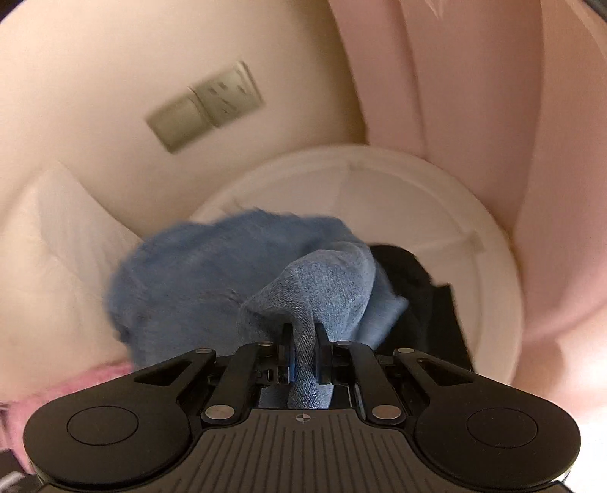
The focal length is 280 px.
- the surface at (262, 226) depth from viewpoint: 11.2 inches
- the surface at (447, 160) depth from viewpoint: 10.9 inches
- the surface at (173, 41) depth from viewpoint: 11.6 inches
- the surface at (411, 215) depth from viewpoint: 13.1 inches
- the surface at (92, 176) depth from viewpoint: 16.0 inches
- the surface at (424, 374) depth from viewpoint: 2.8 inches
